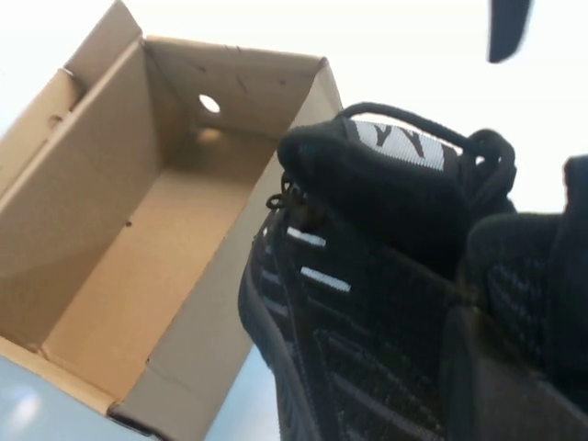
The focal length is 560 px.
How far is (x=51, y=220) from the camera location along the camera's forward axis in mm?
522

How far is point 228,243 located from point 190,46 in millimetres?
226

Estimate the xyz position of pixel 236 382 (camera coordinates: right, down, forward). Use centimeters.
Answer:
(-4.6, 12.7, 47.3)

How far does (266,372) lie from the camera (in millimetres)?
470

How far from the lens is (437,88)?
58.1 cm

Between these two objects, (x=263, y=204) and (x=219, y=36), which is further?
(x=219, y=36)

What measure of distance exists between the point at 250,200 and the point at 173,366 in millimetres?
127

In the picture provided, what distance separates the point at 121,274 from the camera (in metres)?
0.571

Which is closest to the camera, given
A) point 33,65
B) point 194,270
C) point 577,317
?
point 577,317

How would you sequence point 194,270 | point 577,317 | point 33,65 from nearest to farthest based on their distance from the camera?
1. point 577,317
2. point 194,270
3. point 33,65

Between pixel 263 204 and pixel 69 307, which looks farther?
pixel 69 307

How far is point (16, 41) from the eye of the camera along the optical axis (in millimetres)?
687

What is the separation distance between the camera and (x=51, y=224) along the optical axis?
52.4 centimetres

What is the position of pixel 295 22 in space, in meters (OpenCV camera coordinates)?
(0.006, -0.266, 0.709)

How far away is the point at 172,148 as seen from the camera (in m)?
0.631

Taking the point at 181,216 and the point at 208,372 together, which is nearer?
the point at 208,372

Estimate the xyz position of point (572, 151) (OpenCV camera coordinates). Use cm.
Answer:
(24.8, -7.2, 49.6)

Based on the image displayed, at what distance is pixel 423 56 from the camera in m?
0.611

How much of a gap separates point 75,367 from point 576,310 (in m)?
0.516

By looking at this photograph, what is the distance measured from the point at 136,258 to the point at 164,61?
7.93 inches

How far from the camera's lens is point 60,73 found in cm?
67.1

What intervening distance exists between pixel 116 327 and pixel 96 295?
0.048 metres

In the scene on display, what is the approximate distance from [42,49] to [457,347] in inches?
29.83
